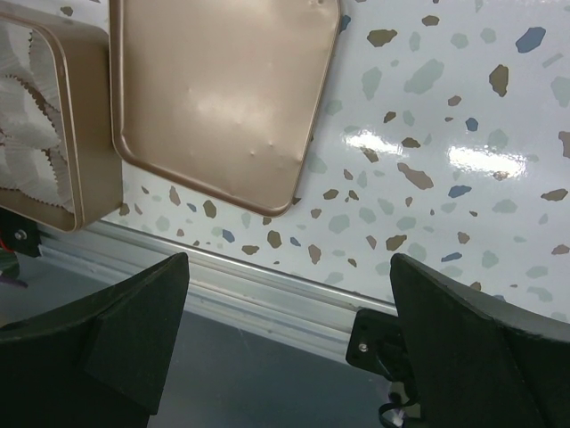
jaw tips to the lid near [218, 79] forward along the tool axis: 19 cm
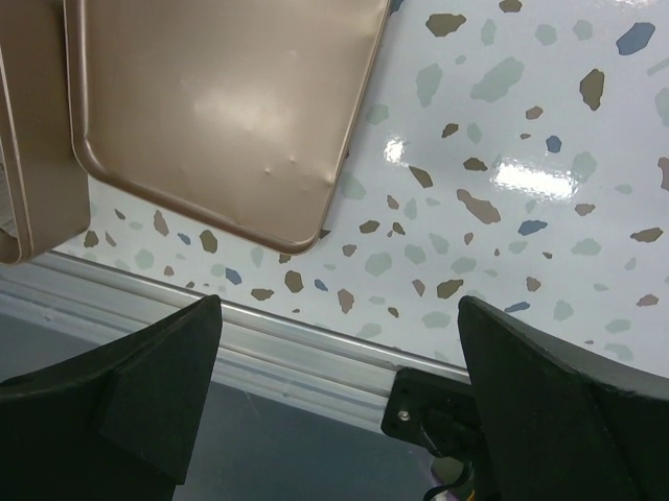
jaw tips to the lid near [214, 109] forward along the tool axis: 16 cm
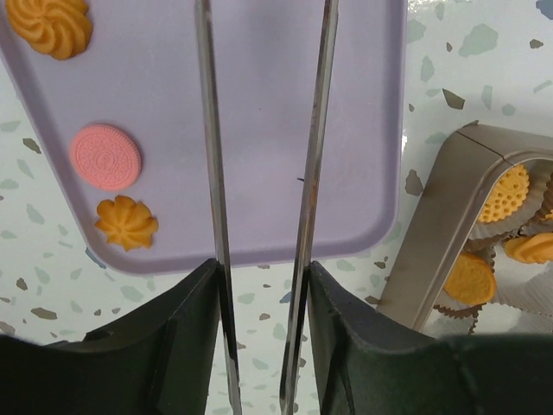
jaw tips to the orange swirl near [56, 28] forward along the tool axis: 11 cm
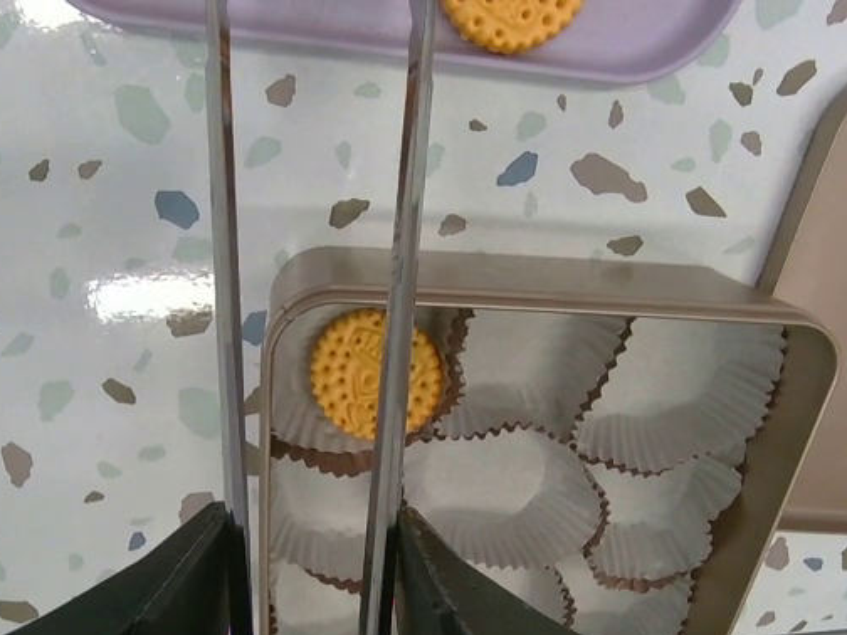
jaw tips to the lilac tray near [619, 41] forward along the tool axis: 15 cm
